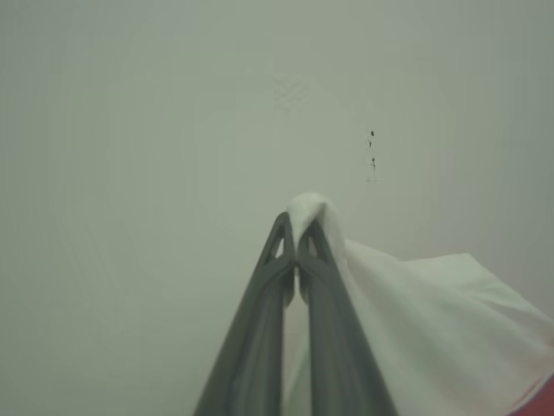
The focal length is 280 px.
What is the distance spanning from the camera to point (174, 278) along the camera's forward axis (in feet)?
0.837

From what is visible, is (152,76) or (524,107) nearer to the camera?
(152,76)

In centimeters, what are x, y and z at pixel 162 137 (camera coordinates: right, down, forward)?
(-10.8, -6.7, 27.9)

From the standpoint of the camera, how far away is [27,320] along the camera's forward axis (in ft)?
0.808

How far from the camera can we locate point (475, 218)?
0.277m

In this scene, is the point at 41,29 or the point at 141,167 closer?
the point at 141,167

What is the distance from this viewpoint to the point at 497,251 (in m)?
0.275

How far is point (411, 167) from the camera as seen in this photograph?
0.295m

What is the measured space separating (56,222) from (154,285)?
0.097m

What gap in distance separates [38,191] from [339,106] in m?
0.302

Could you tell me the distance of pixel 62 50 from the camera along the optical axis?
1.034 ft

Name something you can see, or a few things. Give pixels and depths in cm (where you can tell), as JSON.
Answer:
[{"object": "plain pale wall", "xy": [113, 145], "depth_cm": 28.2}, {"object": "garment", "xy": [437, 323]}]

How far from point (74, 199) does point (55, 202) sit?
0.055 ft

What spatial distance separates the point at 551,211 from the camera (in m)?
0.281

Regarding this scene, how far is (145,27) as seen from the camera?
30.5 centimetres

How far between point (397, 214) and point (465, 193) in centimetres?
8.7

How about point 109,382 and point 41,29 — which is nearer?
point 109,382

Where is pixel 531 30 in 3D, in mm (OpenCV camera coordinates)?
(478, -334, 451)
